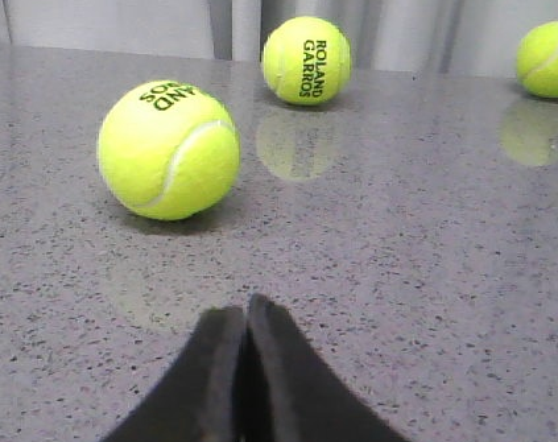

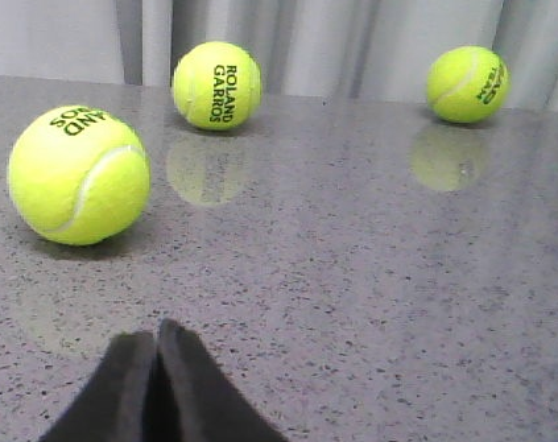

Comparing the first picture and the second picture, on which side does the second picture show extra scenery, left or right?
right
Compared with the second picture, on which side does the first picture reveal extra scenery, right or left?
left
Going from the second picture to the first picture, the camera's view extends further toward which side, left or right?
left
